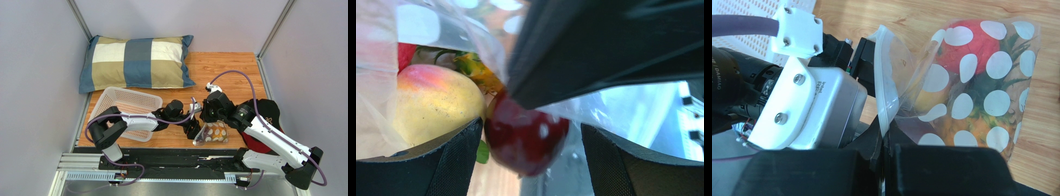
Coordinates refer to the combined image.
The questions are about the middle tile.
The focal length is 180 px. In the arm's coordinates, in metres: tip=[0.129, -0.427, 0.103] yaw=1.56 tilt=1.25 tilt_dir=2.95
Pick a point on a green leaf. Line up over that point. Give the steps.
Green leaf: pixel (482, 152)
Going straight down, the gripper lands at: (496, 134)
Gap right in the picture ~ -0.030 m
Gap up in the picture ~ -0.024 m
Picture right, in the arm's axes = (cos(yaw), sin(yaw)) = (cos(1.56), sin(1.56)) = (0.011, 1.000)
Picture up, in the arm's axes = (-sin(yaw), cos(yaw)) = (-1.000, 0.011)
Move = gap right * picture right + gap up * picture up = -0.030 * (0.011, 1.000) + (-0.024) * (-1.000, 0.011) = (0.024, -0.030) m
Target = tip + move = (0.129, -0.427) + (0.024, -0.030) = (0.153, -0.457) m
Distance to move = sqrt(0.024**2 + (-0.030)**2) = 0.038 m
Lined up before moving (within 0.02 m)? 0.038 >= 0.02, so no
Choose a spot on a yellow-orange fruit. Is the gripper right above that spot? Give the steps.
Yellow-orange fruit: pixel (433, 102)
Going straight down, the gripper lands at: (496, 134)
Gap right in the picture ~ -0.075 m
Gap up in the picture ~ 0.007 m
Picture right, in the arm's axes = (cos(yaw), sin(yaw)) = (cos(1.56), sin(1.56)) = (0.011, 1.000)
Picture up, in the arm's axes = (-sin(yaw), cos(yaw)) = (-1.000, 0.011)
Move = gap right * picture right + gap up * picture up = -0.075 * (0.011, 1.000) + 0.007 * (-1.000, 0.011) = (-0.008, -0.075) m
Target = tip + move = (0.129, -0.427) + (-0.008, -0.075) = (0.121, -0.502) m
Distance to move = sqrt((-0.008)**2 + (-0.075)**2) = 0.075 m
Lined up (within 0.02 m)? 0.075 >= 0.02, so no
